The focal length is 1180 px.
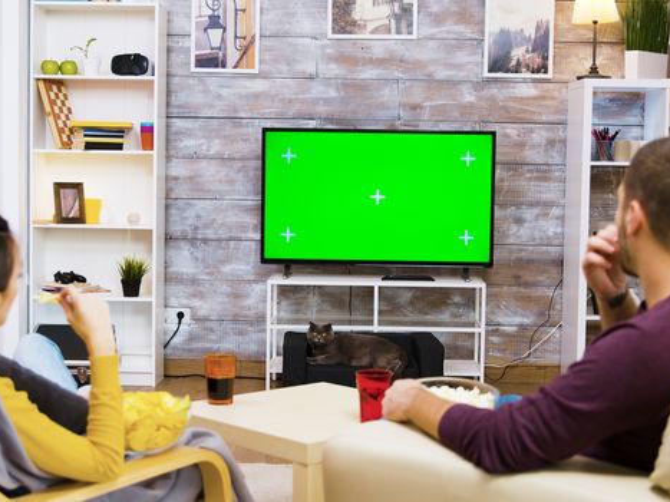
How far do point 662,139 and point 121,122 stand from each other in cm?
431

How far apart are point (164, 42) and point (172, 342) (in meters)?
1.54

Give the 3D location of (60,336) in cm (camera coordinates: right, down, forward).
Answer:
(-136, 42, 588)

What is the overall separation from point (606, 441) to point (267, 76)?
4368 mm

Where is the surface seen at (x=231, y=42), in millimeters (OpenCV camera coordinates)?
(-527, -1065, 6046)

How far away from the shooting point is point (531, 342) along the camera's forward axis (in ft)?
20.1

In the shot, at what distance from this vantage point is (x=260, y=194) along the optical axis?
611cm

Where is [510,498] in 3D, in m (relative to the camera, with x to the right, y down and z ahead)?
(0.27, 0.38, 1.79)

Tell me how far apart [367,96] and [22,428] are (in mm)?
4209

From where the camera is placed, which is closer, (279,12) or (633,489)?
(633,489)

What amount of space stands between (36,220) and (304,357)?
1.59 metres

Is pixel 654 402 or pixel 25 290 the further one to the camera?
pixel 25 290

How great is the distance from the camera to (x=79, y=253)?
20.1ft

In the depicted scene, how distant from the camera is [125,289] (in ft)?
19.4

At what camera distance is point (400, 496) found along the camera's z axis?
6.29ft

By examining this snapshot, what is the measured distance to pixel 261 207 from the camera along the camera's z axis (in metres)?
5.95

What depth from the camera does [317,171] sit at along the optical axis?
5884mm

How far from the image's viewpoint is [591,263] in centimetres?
219

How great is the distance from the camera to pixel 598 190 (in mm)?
6063

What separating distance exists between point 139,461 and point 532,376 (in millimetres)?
4128

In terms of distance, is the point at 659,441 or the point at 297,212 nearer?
the point at 659,441
